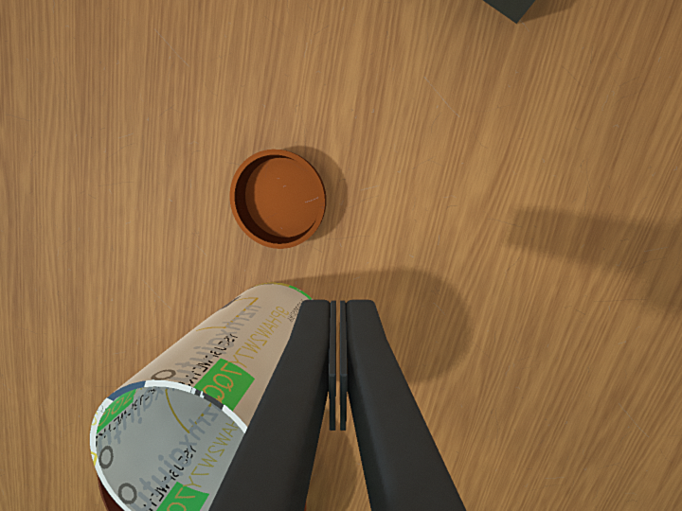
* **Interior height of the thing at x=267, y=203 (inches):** 0.4
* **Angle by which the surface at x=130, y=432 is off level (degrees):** 90
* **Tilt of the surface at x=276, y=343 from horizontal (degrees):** 89
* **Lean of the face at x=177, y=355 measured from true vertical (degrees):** 0
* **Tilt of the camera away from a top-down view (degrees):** 18
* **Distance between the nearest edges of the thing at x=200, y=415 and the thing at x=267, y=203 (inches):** 1.0
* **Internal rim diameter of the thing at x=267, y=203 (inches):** 2.0
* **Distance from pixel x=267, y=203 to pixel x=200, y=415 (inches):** 4.9
